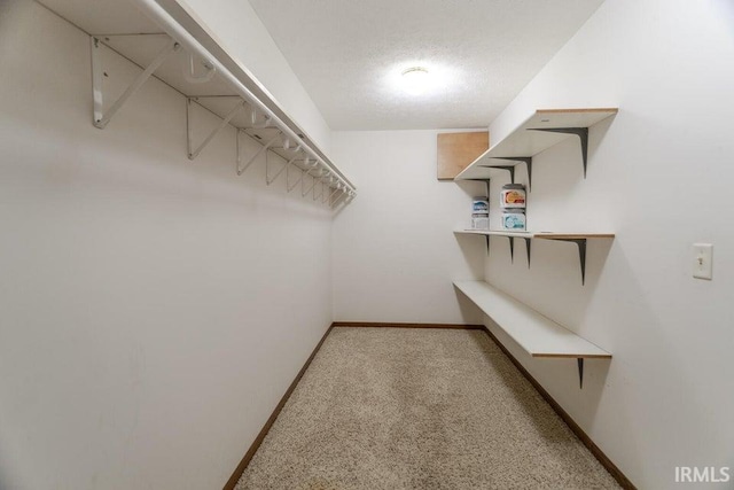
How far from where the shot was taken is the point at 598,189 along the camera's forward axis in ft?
4.92

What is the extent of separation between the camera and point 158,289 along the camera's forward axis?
36.1 inches

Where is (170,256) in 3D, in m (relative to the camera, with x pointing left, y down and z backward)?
(0.62, 0.04, -0.97)

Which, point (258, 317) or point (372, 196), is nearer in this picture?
point (258, 317)

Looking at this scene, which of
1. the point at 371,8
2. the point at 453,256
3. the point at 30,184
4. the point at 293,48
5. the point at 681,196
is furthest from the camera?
the point at 453,256

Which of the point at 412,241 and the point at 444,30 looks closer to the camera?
the point at 444,30

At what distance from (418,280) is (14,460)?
10.4ft

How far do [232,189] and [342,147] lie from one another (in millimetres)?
2342

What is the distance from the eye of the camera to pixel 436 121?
318cm

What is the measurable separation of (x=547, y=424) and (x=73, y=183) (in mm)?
2332

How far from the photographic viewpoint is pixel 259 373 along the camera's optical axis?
162cm

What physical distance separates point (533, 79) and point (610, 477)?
7.98ft

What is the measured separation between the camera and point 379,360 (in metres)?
2.64

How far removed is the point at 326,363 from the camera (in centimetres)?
260

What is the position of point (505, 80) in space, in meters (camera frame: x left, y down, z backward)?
(-1.05, -1.25, -2.33)

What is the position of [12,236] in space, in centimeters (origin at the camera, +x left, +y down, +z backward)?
(65, -1, -56)

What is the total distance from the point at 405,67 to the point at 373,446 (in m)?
2.37

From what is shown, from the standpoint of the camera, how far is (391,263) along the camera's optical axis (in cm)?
351

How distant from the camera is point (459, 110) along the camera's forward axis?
9.53 feet

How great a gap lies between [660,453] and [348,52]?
2494 millimetres

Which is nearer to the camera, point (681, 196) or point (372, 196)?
point (681, 196)

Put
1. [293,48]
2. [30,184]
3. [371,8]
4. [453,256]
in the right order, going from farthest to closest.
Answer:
[453,256], [293,48], [371,8], [30,184]

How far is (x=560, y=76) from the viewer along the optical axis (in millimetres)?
1888
